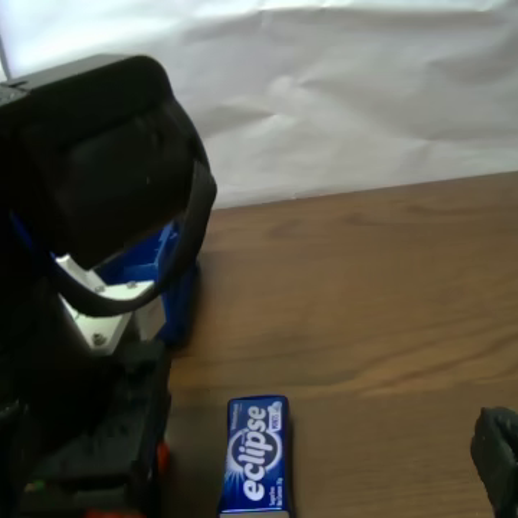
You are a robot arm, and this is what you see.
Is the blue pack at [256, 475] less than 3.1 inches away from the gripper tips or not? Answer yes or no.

no

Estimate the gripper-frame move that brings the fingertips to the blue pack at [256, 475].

left: 0.1 inches, down: 5.5 inches, forward: 3.6 inches

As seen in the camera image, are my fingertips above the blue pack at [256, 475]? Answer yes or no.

yes

